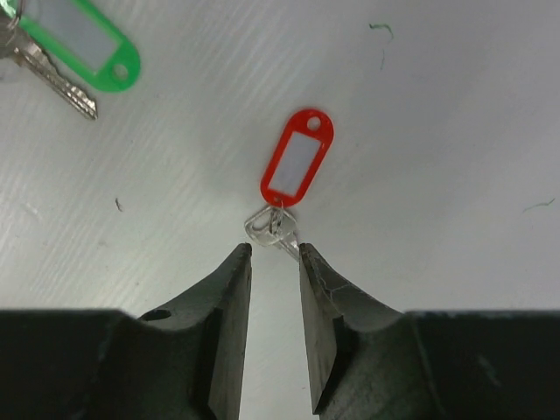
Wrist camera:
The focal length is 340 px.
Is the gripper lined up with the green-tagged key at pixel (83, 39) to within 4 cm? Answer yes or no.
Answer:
No
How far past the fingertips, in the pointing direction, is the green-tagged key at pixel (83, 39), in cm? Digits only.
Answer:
4.3
